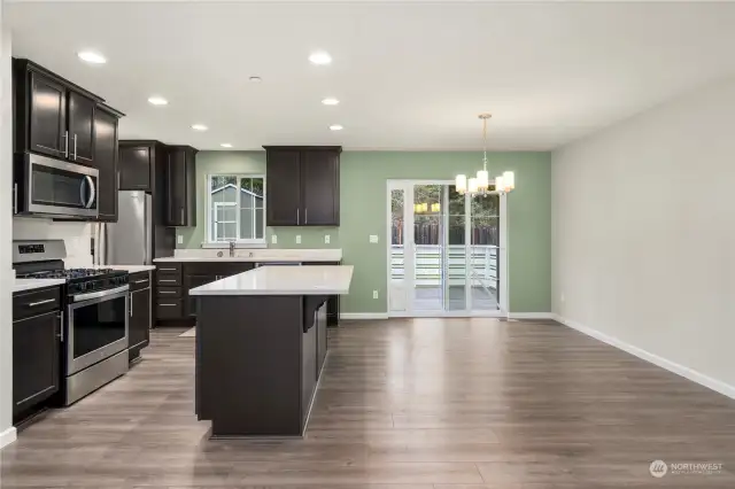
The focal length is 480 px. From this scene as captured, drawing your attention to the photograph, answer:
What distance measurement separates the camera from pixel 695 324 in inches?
155

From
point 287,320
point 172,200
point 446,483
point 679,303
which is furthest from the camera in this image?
point 172,200

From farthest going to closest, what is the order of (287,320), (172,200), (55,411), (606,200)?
(172,200) → (606,200) → (55,411) → (287,320)

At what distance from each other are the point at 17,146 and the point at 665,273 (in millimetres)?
5282

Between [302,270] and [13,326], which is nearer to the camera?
[13,326]

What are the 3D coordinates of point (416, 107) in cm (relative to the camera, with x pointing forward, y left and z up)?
(455, -47, 131)

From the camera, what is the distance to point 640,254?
15.5 ft

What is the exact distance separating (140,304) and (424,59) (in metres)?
3.29

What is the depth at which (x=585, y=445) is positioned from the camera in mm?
2635

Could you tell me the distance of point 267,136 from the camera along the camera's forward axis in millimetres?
5895

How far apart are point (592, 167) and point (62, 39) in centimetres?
538

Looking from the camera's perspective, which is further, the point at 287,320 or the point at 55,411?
the point at 55,411

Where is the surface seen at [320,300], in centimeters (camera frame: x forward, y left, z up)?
(296, 29, -35)

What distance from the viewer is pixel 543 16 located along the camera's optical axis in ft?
8.82

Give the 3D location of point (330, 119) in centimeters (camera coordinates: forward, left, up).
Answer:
(507, 40, 133)

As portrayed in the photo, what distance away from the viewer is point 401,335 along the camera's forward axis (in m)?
5.68

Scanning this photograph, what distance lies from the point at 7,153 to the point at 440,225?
5.29 meters

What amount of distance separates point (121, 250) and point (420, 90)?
14.1ft

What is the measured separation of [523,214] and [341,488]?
18.1ft

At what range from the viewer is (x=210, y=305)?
8.87 feet

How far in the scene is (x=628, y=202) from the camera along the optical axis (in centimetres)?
493

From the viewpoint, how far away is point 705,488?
86.8 inches

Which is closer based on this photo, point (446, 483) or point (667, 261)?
point (446, 483)
